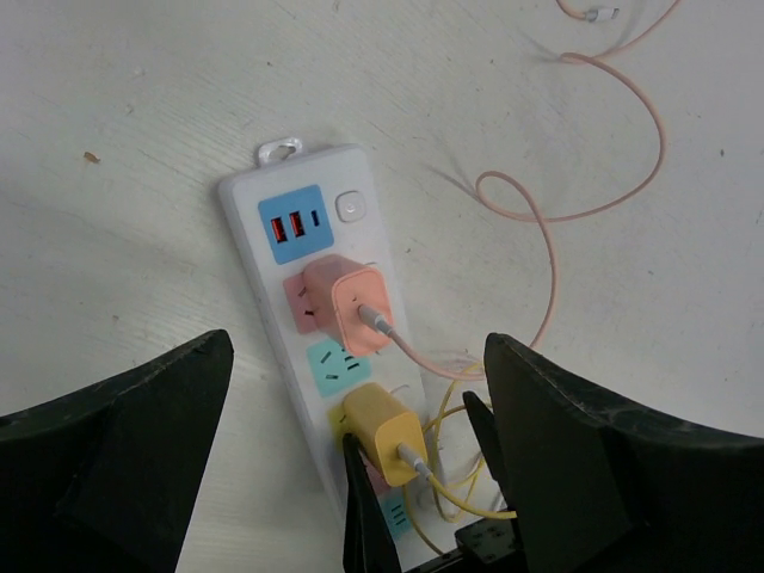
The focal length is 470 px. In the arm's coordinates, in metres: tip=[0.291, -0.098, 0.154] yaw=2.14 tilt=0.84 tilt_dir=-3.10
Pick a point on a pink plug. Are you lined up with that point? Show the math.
Pink plug: at (346, 300)
Spot straight below the gripper: (257, 288)
Error right in the picture ≈ 0.029 m
Error up in the picture ≈ -0.001 m
Picture right, in the arm's axes = (cos(yaw), sin(yaw)) = (cos(2.14), sin(2.14)) = (-0.539, 0.842)
Picture up, in the arm's axes = (-sin(yaw), cos(yaw)) = (-0.842, -0.539)
Move = error right · picture right + error up · picture up = 0.029 · (-0.539, 0.842) + (-0.001) · (-0.842, -0.539) = (-0.015, 0.025) m
Goal = tip + move = (0.291, -0.098) + (-0.015, 0.025) = (0.276, -0.073) m
Length of the move = √((-0.015)² + 0.025²) = 0.029 m
Lined up (within 0.02 m)? 0.029 ≥ 0.02, so no
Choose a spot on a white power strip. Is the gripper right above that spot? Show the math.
White power strip: at (276, 179)
Spot straight below the gripper: (257, 288)
Error right in the picture ≈ 0.012 m
Error up in the picture ≈ 0.055 m
Picture right, in the arm's axes = (cos(yaw), sin(yaw)) = (cos(2.14), sin(2.14)) = (-0.539, 0.842)
Picture up, in the arm's axes = (-sin(yaw), cos(yaw)) = (-0.842, -0.539)
Move = error right · picture right + error up · picture up = 0.012 · (-0.539, 0.842) + 0.055 · (-0.842, -0.539) = (-0.053, -0.020) m
Goal = tip + move = (0.291, -0.098) + (-0.053, -0.020) = (0.238, -0.118) m
Length of the move = √((-0.053)² + (-0.020)²) = 0.057 m
Lined up (within 0.02 m)? 0.057 ≥ 0.02, so no
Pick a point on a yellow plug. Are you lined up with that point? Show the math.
Yellow plug: at (383, 432)
Spot straight below the gripper: (257, 288)
Error right in the picture ≈ 0.051 m
Error up in the picture ≈ -0.074 m
Picture right, in the arm's axes = (cos(yaw), sin(yaw)) = (cos(2.14), sin(2.14)) = (-0.539, 0.842)
Picture up, in the arm's axes = (-sin(yaw), cos(yaw)) = (-0.842, -0.539)
Move = error right · picture right + error up · picture up = 0.051 · (-0.539, 0.842) + (-0.074) · (-0.842, -0.539) = (0.035, 0.083) m
Goal = tip + move = (0.291, -0.098) + (0.035, 0.083) = (0.326, -0.015) m
Length of the move = √(0.035² + 0.083²) = 0.090 m
Lined up (within 0.02 m)? 0.090 ≥ 0.02, so no
